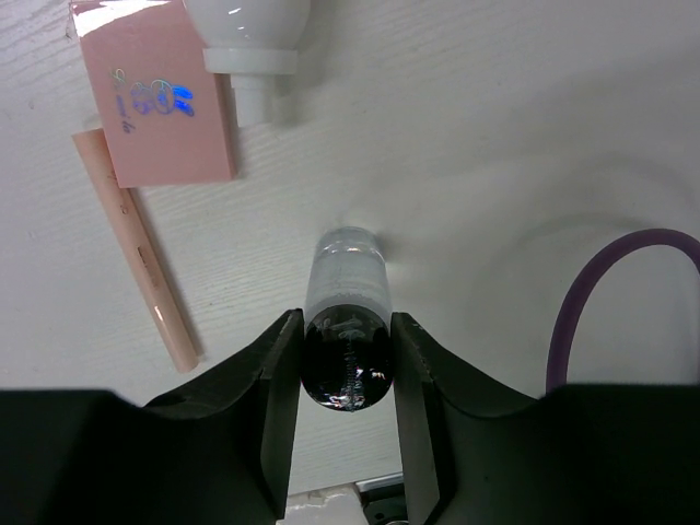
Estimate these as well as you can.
Operator: depth of pixel column 130, row 81
Robot: Roughly 17.4cm.
Operator: What distance is pixel column 113, row 148 from the camera at?
Robot: That's 18.6cm.
Operator: What depth would a depth sensor at the camera report for pixel column 675, row 53?
Robot: 17.4cm, roughly.
Operator: Pixel column 427, row 499 is how far from the camera?
Robot: The camera is 8.1cm from pixel column 427, row 499.
